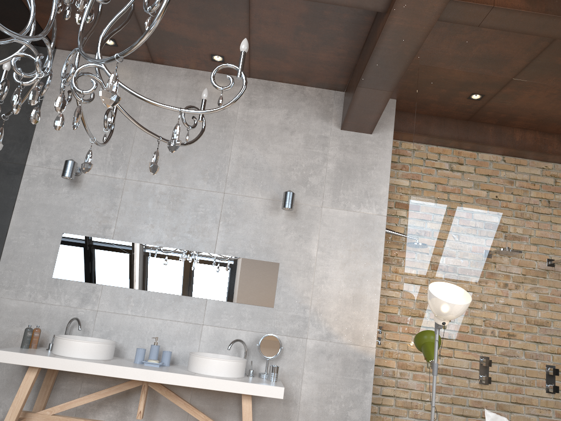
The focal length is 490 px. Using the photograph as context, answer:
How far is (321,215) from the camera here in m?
4.26

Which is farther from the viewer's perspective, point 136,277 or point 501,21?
point 136,277

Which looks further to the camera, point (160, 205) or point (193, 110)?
point (160, 205)

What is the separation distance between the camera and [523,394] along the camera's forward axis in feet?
11.2

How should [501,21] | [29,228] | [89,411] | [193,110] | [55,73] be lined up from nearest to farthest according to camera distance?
[193,110], [501,21], [89,411], [29,228], [55,73]

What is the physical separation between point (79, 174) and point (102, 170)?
19 cm

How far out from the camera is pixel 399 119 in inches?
187

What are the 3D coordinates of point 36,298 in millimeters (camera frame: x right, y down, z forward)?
(-1989, 717, 3959)

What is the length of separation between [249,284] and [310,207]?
0.85m

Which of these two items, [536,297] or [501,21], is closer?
[501,21]

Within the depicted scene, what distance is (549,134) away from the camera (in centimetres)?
387

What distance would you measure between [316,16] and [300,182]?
1.41 metres

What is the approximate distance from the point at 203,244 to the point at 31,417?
1.78 m

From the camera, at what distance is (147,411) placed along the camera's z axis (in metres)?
3.82

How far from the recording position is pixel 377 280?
4.16m

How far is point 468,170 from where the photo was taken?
12.3 feet

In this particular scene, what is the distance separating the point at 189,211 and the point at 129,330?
42.8 inches

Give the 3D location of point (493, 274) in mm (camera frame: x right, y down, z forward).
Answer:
(1573, 475, 3582)

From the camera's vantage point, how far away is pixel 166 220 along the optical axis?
13.7ft

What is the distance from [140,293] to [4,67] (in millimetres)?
2102

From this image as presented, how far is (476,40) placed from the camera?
3.54 m

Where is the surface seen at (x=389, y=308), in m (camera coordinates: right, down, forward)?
(1.02, 0.92, 4.53)

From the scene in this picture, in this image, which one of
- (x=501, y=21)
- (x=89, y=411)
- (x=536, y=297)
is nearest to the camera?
(x=501, y=21)
